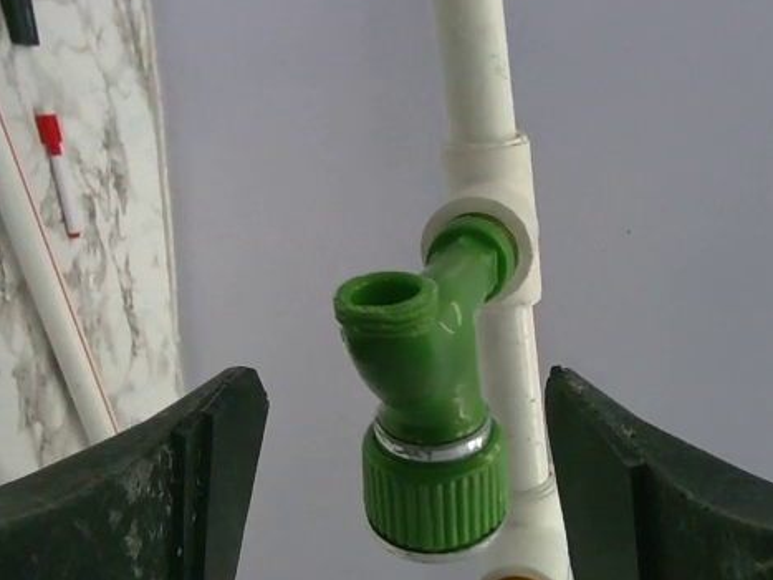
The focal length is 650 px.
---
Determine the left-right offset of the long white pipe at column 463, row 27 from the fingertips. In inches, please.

It's 0.7 in right.

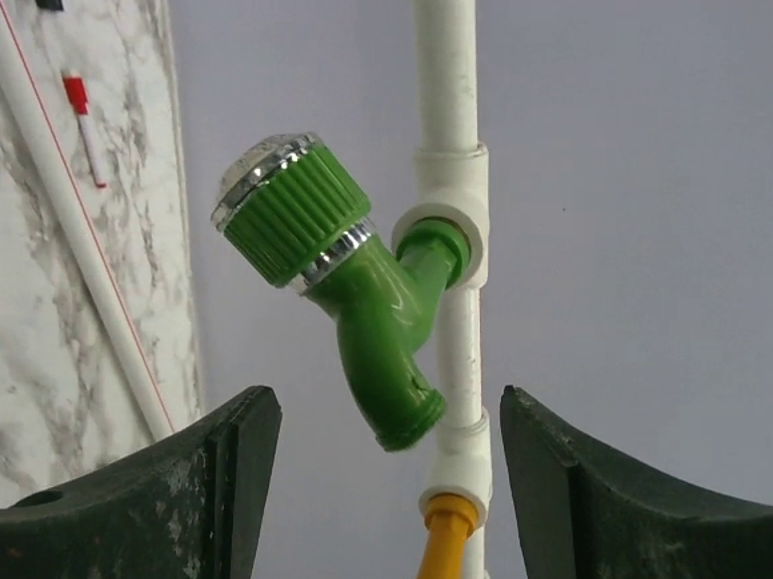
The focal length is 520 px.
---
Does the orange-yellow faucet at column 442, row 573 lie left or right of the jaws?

Looks like right.

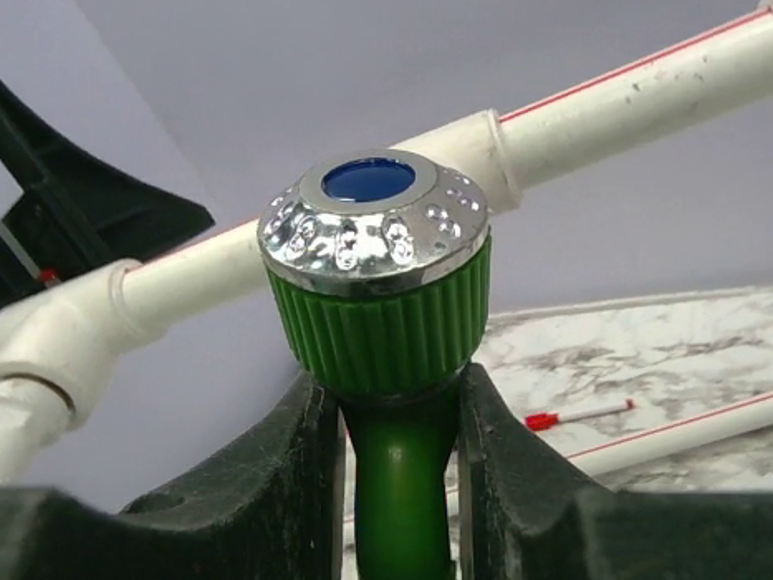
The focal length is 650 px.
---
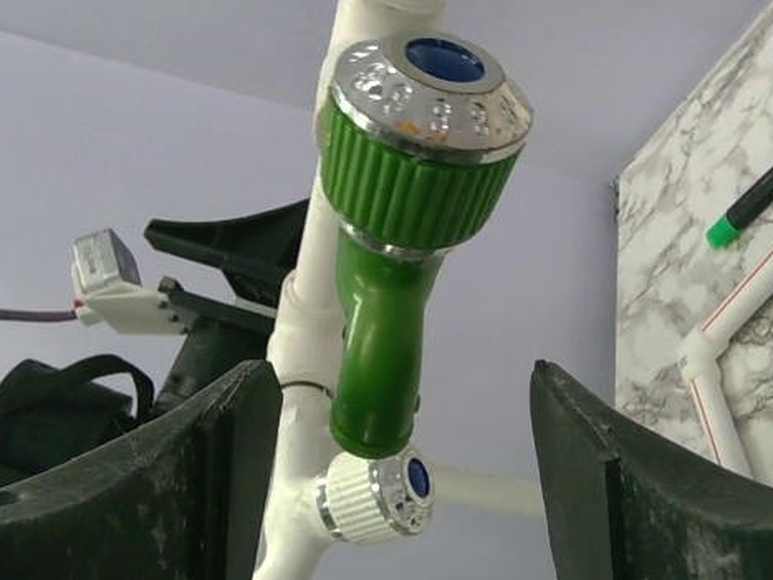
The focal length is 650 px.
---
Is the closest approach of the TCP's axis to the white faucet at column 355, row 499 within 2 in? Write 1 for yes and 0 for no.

0

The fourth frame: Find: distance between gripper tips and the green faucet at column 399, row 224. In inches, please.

The green faucet at column 399, row 224 is 1.7 in away.

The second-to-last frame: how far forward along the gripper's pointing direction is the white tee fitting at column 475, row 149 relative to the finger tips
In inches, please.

About 3.2 in along the axis.

